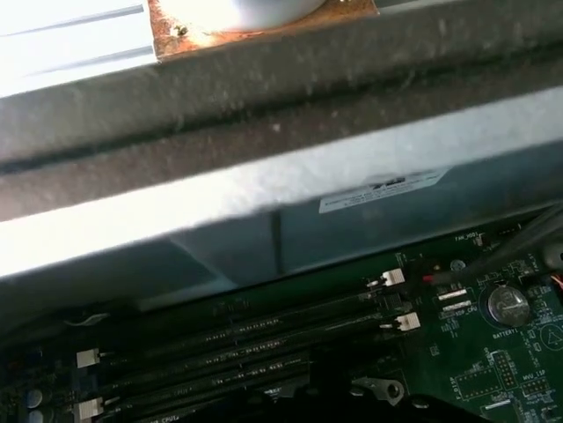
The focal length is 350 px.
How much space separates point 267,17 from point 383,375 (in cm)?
22.4

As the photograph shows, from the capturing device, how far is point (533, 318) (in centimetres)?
16.5

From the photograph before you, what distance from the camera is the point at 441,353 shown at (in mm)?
161

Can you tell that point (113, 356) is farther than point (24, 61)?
No

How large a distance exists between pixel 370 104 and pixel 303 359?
0.146m

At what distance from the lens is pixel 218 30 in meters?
0.231

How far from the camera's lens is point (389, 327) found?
16.3cm

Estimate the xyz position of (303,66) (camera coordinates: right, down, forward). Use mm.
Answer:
(2, -15, 36)

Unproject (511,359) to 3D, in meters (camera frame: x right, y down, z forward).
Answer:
(0.107, 0.066, 0.160)

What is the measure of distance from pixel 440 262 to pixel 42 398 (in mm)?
197

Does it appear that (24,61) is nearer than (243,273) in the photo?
No

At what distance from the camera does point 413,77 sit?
1.45 inches

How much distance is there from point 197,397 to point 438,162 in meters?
0.159

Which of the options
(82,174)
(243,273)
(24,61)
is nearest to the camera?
(82,174)

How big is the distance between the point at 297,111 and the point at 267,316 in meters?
0.142

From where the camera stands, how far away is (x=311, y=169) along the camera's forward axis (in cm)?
3.4

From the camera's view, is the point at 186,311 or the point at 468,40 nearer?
the point at 468,40

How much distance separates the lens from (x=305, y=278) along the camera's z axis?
17.0 cm

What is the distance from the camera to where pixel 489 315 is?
16.4cm

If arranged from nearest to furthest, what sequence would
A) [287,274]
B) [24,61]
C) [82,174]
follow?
[82,174], [287,274], [24,61]

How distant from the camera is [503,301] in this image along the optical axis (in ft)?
0.536

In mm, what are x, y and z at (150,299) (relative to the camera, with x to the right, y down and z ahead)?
(-58, 37, 154)
